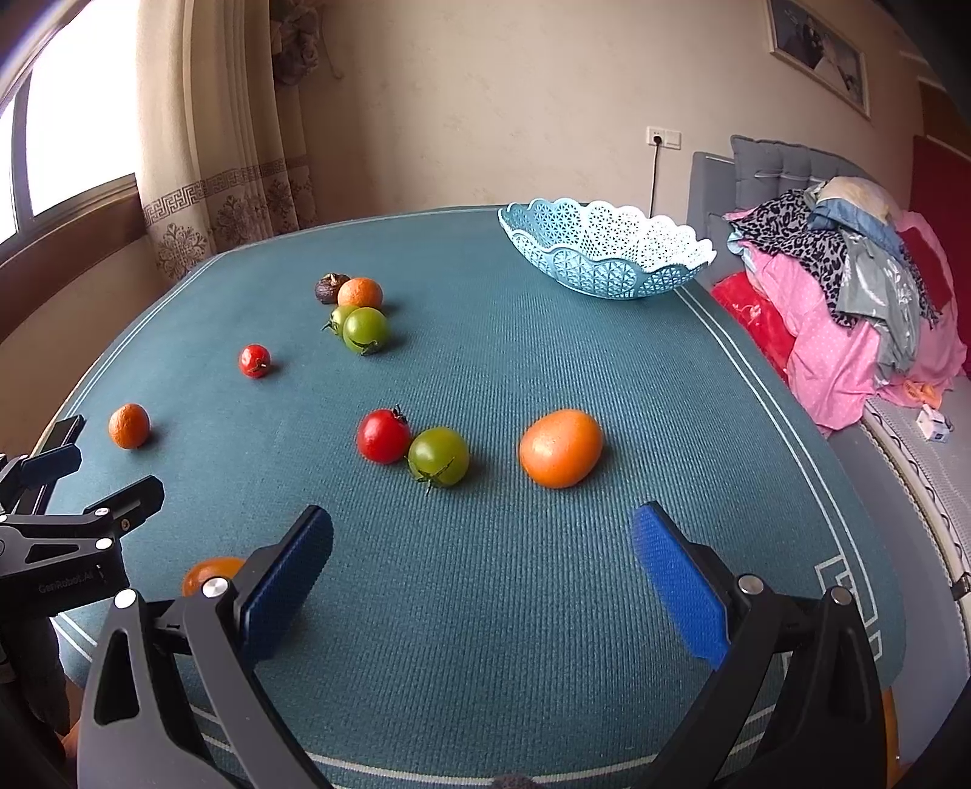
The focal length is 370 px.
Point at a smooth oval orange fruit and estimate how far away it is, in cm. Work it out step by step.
Position in the image: (561, 445)
Edges: (531, 478), (591, 417)
Size in the image = √((591 - 531)² + (478 - 417)²) = 86 px
Actual size ≈ 4.1 cm
Distance from the camera = focal length × actual size / size in the image = 370 × 4.1 / 86 = 17.6 cm
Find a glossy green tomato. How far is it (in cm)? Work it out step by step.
Position in the image: (440, 453)
Edges: (408, 456), (469, 456)
Size in the image = 469 - 408 = 61 px
Actual size ≈ 2.9 cm
Distance from the camera = focal length × actual size / size in the image = 370 × 2.9 / 61 = 17.6 cm
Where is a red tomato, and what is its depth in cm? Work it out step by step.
Position in the image: (382, 434)
Edges: (381, 409), (384, 463)
Size in the image = √((384 - 381)² + (463 - 409)²) = 54 px
Actual size ≈ 2.8 cm
Distance from the camera = focal length × actual size / size in the image = 370 × 2.8 / 54 = 19.2 cm
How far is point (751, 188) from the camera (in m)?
1.119
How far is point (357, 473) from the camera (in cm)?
19.2
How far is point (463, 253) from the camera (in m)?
0.421
